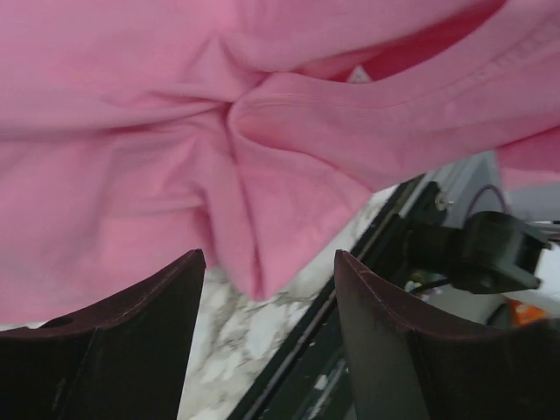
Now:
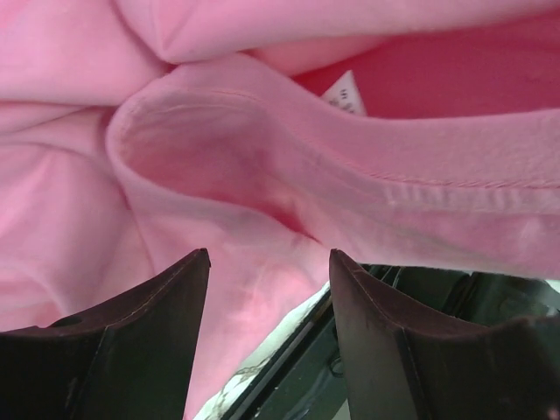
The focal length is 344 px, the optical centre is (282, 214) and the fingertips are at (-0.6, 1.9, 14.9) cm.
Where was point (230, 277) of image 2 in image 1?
[295, 208]
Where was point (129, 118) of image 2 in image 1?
[238, 110]
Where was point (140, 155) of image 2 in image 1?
[243, 127]
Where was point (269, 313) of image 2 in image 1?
[322, 234]
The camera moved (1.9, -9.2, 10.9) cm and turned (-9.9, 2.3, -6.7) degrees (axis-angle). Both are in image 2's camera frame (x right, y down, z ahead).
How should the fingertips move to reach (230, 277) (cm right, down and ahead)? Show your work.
Same point in image 1: (295, 208)
Lens distortion: small
With the camera's turn undone = (295, 208) rotated by (9.9, -2.3, 6.7) degrees = (285, 149)
Shift in y = 149 - 277 = -128 px
Pixels from centre = 149 - 214 = -65 px
Depth = (focal length * move down - pixels from centre * move ahead) / shift = (344 * (-9.2) - (-65) * 10.9) / (-128) = (-3164.8 - (-708.5)) / (-128) = -2456.3 / (-128) = 19.2 cm
Right of the camera = (x - centre x) * depth / focal length = (230 - 282) * 19.2 / 344 = -2.9 cm
Down from the camera = (y - centre y) * depth / focal length = (277 - 214) * 19.2 / 344 = 3.5 cm
Offset = (right, down, depth) - fingertips = (-2.9, 3.5, 19.2) - (-0.6, 1.9, 14.9) = (-2.3, 1.6, 4.3) cm
Between the fingers? no
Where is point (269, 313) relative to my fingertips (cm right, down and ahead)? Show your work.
Same point in image 1: (322, 234)
Lens distortion: small
With the camera's turn undone = (322, 234) rotated by (9.9, -2.3, 6.7) degrees = (309, 178)
Shift in y = 178 - 313 = -135 px
Pixels from centre = 178 - 214 = -36 px
Depth = (focal length * move down - pixels from centre * move ahead) / shift = (344 * (-9.2) - (-36) * 10.9) / (-135) = (-3164.8 - (-392.4)) / (-135) = -2772.4 / (-135) = 20.5 cm
Right of the camera = (x - centre x) * depth / focal length = (269 - 282) * 20.5 / 344 = -0.8 cm
Down from the camera = (y - centre y) * depth / focal length = (313 - 214) * 20.5 / 344 = 5.9 cm
Offset = (right, down, depth) - fingertips = (-0.8, 5.9, 20.5) - (-0.6, 1.9, 14.9) = (-0.2, 4.0, 5.6) cm
Between the fingers? no
